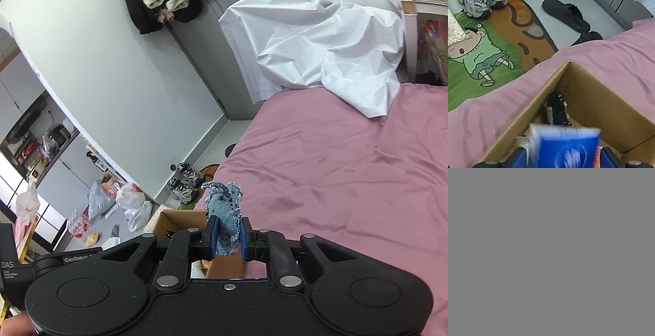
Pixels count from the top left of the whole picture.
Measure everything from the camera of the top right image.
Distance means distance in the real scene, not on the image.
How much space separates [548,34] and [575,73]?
0.85 metres

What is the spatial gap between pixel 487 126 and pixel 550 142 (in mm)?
188

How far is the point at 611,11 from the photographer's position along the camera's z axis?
1389mm

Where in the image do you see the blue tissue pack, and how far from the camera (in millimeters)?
(565,166), 130 millimeters

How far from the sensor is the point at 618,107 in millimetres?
283

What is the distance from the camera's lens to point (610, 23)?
133.4cm

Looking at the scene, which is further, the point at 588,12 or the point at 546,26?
the point at 588,12

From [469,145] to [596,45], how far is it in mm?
313

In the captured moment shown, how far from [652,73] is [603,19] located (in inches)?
37.54

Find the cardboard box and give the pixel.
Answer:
(612,103)

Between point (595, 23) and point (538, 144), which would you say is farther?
point (595, 23)

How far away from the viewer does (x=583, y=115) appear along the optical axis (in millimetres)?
324

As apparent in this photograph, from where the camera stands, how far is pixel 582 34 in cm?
114.4

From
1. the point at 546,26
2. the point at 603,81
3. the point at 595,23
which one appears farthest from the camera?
the point at 595,23

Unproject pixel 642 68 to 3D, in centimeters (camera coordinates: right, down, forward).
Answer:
(18.8, -3.4, 45.9)

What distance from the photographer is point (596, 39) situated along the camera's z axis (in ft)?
3.74

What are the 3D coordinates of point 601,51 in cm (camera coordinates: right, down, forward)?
(9.8, -6.5, 45.0)

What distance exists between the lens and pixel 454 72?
0.84 metres

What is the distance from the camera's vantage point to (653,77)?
455mm
